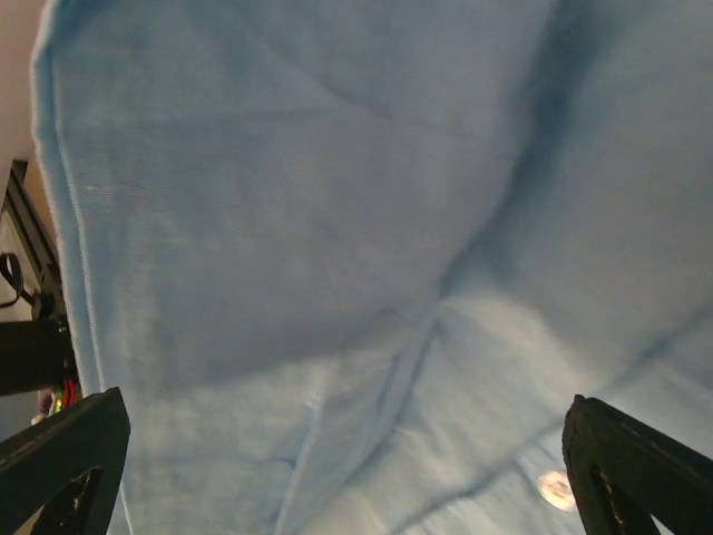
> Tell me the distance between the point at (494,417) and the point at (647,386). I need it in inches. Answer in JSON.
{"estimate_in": 2}
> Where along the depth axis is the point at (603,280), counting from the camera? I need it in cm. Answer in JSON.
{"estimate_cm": 14}
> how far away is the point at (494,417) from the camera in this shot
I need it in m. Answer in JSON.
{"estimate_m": 0.16}
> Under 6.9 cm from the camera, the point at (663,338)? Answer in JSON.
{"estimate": false}
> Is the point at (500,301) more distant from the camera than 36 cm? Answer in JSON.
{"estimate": false}
